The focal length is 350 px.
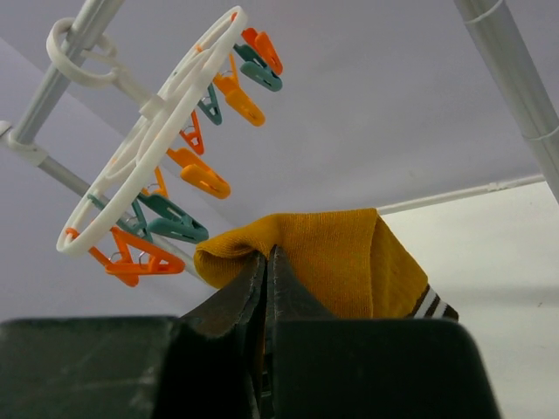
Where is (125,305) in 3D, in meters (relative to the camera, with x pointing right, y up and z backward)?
(-0.325, -0.196, -0.714)

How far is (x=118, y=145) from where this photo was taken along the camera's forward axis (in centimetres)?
77.4

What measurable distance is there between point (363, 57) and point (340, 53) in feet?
0.106

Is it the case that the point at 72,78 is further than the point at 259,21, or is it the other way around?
the point at 259,21

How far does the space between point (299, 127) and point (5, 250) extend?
1.815ft

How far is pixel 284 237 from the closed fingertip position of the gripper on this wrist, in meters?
0.010

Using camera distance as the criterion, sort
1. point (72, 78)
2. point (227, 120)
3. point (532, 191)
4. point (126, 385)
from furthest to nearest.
point (227, 120), point (532, 191), point (72, 78), point (126, 385)

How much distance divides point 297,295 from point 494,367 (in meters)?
0.410

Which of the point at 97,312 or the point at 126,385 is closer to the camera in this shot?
the point at 126,385

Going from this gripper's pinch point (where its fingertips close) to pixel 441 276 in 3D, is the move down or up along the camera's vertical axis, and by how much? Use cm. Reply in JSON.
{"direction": "down", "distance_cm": 7.5}

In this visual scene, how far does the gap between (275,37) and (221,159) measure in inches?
12.22

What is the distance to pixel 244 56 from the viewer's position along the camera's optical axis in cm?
33.9

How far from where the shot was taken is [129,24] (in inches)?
21.58

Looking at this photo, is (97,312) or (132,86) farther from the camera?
(97,312)

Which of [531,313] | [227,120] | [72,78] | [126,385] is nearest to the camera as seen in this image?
[126,385]

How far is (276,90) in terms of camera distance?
1.181 feet

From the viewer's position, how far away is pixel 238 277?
110mm

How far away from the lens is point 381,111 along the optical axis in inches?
20.32

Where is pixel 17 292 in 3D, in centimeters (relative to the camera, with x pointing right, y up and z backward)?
(-46.0, -14.1, -59.4)

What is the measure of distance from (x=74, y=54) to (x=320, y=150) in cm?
42.0

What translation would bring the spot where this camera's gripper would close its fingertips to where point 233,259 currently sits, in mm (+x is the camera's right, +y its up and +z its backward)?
(-14, 0, 7)

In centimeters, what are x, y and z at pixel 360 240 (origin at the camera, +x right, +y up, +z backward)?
(3.5, -1.3, -15.3)

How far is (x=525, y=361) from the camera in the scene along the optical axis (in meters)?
0.373

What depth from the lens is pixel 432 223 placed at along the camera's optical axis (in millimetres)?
572

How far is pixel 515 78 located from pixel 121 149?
0.340m

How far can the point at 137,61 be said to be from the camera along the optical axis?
0.602 m

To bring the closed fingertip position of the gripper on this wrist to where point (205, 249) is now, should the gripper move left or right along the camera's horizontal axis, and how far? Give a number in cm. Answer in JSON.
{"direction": "left", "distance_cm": 2.5}
